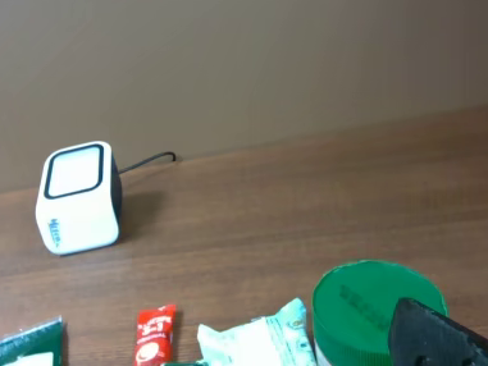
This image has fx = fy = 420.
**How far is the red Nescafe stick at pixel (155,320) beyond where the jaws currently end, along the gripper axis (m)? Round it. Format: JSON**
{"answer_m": 0.18}

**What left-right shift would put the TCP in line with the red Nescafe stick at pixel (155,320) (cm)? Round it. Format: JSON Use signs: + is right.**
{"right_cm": -3}

